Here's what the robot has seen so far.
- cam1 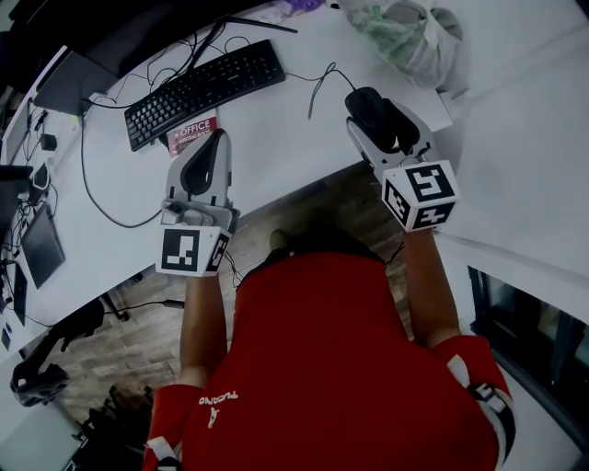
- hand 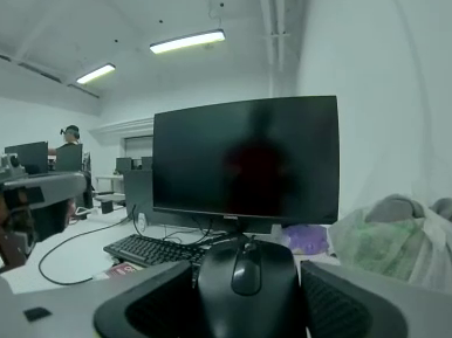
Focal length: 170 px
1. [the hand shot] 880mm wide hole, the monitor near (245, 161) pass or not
Yes
